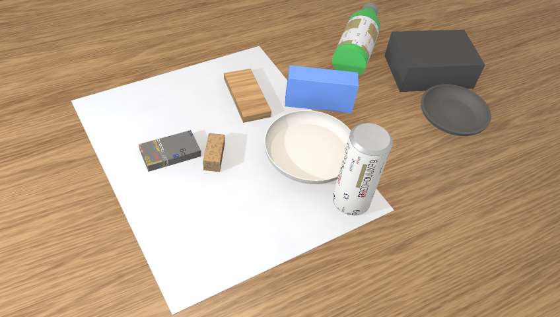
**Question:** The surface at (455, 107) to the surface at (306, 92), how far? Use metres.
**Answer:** ~0.256 m

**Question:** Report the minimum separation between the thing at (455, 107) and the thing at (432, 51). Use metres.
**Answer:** ~0.004 m

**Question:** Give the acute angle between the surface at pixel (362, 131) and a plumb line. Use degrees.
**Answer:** ~90 degrees

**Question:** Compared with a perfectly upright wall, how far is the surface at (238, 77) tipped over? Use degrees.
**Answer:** ~90 degrees

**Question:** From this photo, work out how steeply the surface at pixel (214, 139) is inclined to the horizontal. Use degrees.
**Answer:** ~0 degrees

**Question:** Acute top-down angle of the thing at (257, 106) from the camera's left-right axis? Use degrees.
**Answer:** ~70 degrees

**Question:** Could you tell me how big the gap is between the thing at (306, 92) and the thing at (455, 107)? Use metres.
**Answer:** ~0.110 m

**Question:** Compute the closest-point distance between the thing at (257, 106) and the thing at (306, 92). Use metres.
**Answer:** ~0.029 m

